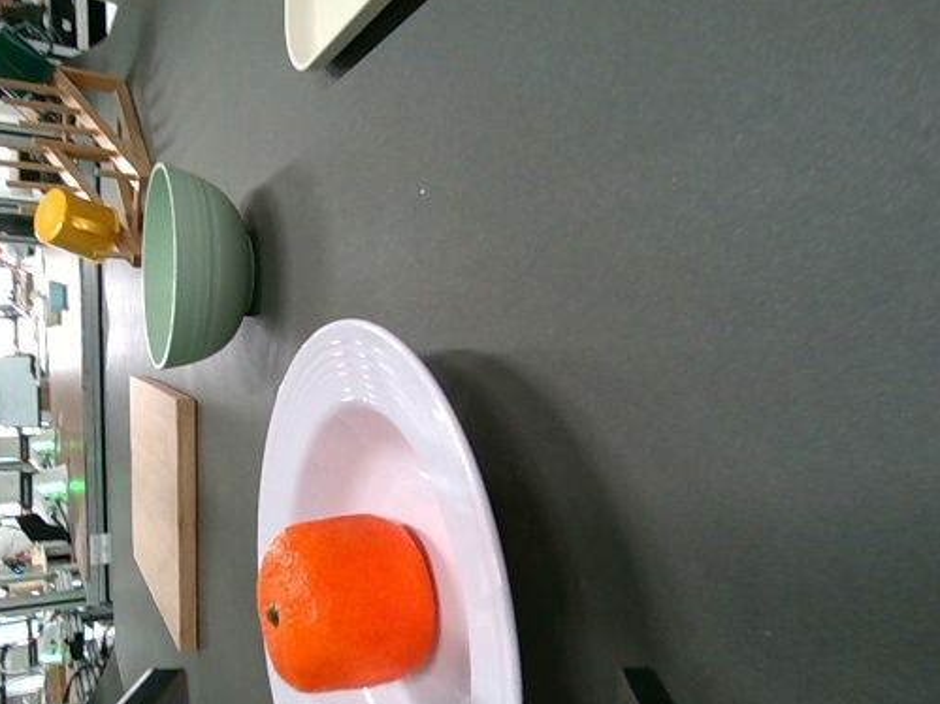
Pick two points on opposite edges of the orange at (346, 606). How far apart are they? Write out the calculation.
Actual size ≈ 6.2 cm
Endpoints: (335, 518), (357, 688)
Size in pixels = sqrt((357 - 335)^2 + (688 - 518)^2) = 171 px
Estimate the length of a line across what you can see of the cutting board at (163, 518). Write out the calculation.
Actual size ≈ 23.8 cm
Endpoints: (162, 386), (165, 619)
Size in pixels = sqrt((165 - 162)^2 + (619 - 386)^2) = 233 px
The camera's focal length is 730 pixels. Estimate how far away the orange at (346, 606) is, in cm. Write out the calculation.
Distance = focal length * actual size / size in pixels = 730 * 6.2 / 171 = 26.5 cm
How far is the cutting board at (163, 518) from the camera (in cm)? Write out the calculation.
Distance = focal length * actual size / size in pixels = 730 * 23.8 / 233 = 74.6 cm
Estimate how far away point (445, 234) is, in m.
0.269
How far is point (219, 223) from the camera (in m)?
0.449
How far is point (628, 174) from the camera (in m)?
0.189
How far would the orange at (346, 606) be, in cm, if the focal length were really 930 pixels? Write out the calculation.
Distance = focal length * actual size / size in pixels = 930 * 6.2 / 171 = 33.7 cm
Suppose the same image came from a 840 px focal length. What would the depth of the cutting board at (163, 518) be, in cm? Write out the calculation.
Distance = focal length * actual size / size in pixels = 840 * 23.8 / 233 = 85.8 cm
